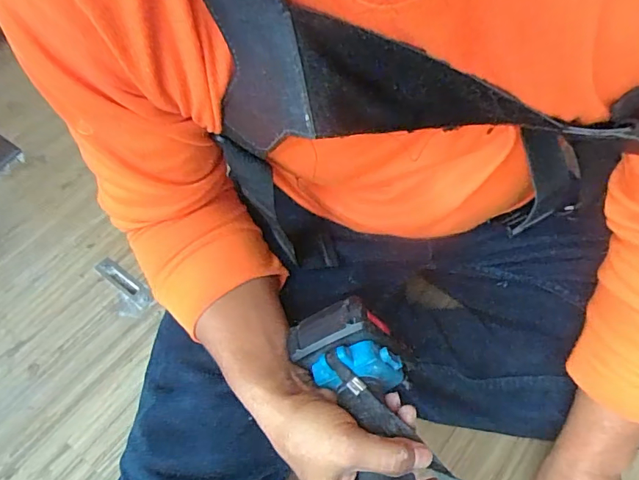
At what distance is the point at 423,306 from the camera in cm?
50.8

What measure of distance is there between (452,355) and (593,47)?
339mm

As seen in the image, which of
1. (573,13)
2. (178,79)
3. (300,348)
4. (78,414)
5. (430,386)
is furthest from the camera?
(78,414)

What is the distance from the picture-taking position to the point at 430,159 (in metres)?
0.356

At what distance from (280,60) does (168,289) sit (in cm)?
21.7

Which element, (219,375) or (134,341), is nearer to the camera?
(219,375)

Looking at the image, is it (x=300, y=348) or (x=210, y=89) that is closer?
(x=210, y=89)

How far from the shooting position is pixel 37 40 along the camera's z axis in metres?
0.260

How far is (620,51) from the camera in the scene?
0.738 feet

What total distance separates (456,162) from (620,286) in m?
0.152

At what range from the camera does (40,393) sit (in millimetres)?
571

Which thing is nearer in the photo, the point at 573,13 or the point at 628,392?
the point at 573,13

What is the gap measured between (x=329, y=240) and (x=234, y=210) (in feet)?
0.317

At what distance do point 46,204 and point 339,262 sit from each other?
0.500 metres

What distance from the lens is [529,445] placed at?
505 mm

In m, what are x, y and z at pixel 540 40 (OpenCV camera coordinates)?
(0.101, -0.089, 0.227)

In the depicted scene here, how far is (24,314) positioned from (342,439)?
0.522m

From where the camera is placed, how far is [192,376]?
38.8cm

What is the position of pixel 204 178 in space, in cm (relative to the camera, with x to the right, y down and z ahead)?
(-8.9, -4.5, 38.3)

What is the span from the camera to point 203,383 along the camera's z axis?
0.385m

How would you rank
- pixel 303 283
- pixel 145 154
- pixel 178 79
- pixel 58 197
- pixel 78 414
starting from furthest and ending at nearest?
pixel 58 197 → pixel 78 414 → pixel 303 283 → pixel 145 154 → pixel 178 79

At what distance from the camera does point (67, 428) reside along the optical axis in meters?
0.543

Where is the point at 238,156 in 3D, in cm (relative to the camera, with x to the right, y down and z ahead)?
(-5.7, -5.6, 34.6)
